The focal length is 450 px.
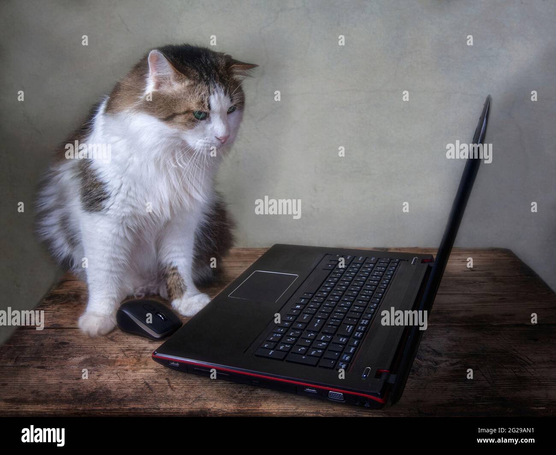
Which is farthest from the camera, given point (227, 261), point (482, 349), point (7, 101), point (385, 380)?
point (227, 261)

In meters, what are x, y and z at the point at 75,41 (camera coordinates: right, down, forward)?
(-0.53, -0.49, 1.19)

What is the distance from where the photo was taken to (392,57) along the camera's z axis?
131 cm

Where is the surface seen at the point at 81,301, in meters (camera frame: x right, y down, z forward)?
(-0.47, 0.18, 1.09)

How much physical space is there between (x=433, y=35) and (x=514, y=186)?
53 cm

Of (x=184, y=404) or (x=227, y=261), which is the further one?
(x=227, y=261)

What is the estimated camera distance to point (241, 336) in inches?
31.7

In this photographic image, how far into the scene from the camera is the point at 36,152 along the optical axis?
3.96ft

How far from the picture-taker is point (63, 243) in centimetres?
118

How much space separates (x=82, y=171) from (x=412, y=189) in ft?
3.15

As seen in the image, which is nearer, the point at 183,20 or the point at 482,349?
the point at 482,349

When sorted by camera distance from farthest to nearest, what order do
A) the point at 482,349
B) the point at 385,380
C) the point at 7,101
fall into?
1. the point at 7,101
2. the point at 482,349
3. the point at 385,380

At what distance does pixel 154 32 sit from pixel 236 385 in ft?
3.16

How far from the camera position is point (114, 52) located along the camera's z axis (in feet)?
4.00

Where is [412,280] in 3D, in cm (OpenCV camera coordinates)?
(31, 12, 104)

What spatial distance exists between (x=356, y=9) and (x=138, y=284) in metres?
0.96

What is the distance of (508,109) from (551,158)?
0.20m

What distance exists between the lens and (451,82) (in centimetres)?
133

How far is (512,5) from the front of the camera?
50.0 inches

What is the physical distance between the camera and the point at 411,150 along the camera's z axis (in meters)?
1.39

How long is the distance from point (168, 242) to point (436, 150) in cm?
85

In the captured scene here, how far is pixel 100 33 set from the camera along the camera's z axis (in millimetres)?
1200
